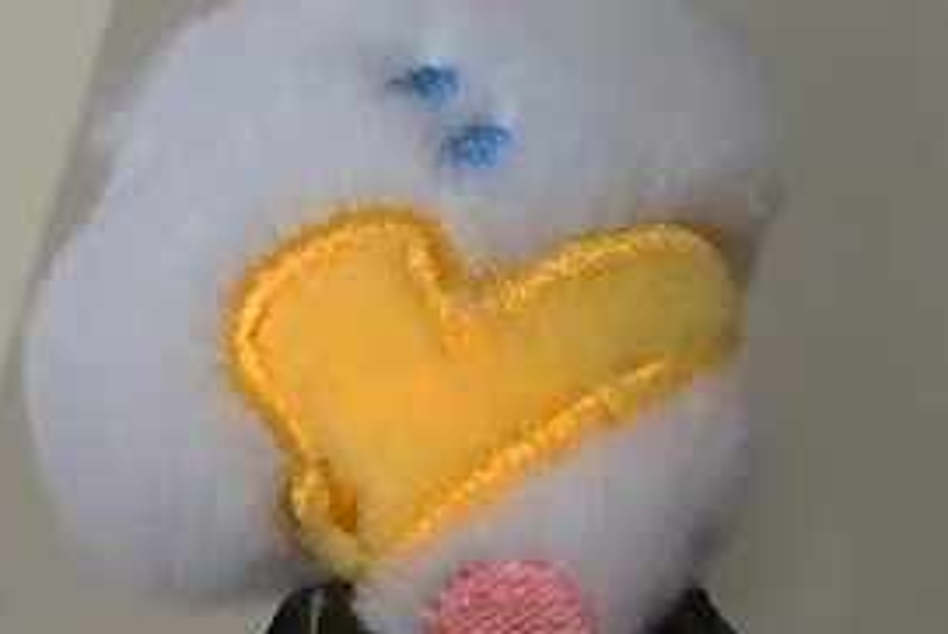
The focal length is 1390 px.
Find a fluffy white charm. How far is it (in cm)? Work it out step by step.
Pixel: (414, 274)
Edges: (33, 319), (711, 552)
Apparent size = sqrt((711 - 33)**2 + (552 - 319)**2) = 717 px
Real size ~ 4.2 cm
Depth = focal length * real size / apparent size = 1390 * 4.2 / 717 = 8.1 cm
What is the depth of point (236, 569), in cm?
8.1
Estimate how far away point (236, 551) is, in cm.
8.1
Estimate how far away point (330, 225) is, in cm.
7.9
